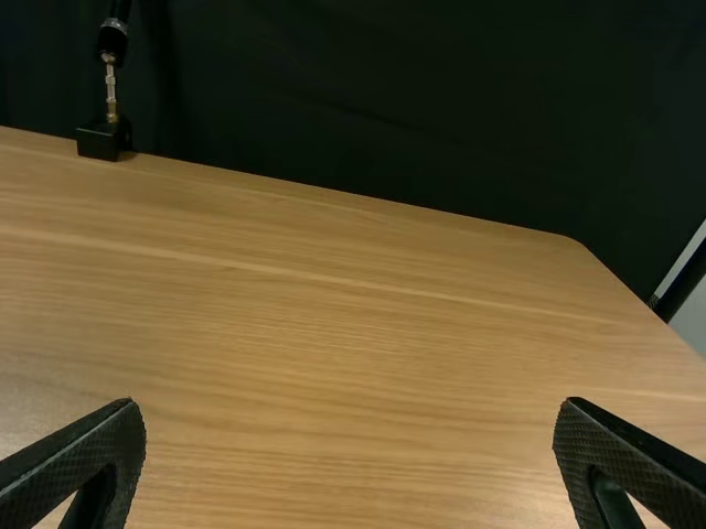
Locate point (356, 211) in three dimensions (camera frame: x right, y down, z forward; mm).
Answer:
(14, -75, 574)

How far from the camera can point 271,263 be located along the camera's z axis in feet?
1.390

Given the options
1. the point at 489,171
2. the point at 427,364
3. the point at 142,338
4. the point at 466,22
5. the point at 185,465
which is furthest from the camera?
the point at 489,171

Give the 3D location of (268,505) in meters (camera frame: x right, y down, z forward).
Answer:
(-0.041, 0.128, 0.227)

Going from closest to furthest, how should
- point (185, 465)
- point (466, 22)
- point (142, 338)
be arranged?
point (185, 465) → point (142, 338) → point (466, 22)

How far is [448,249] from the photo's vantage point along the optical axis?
1.773 ft

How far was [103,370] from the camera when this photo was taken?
274mm

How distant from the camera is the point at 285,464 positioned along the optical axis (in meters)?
0.248

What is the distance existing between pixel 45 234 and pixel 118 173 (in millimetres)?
153

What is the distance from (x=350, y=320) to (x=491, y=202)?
0.447 m

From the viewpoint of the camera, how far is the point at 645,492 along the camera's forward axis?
0.066 m

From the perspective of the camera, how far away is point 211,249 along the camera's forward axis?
420 mm

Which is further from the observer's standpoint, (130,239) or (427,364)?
(130,239)

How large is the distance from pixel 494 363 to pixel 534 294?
0.520ft

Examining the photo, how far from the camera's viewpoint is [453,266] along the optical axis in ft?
1.659

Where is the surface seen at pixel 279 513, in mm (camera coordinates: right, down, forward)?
(-35, 131, 225)

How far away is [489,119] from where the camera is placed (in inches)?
25.66

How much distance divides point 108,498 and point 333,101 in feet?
2.074

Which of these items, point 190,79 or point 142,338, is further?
point 190,79

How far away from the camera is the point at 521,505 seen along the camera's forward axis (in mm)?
260

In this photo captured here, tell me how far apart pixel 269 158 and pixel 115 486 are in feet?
2.112

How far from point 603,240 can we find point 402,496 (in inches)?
26.90

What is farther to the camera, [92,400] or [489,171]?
[489,171]
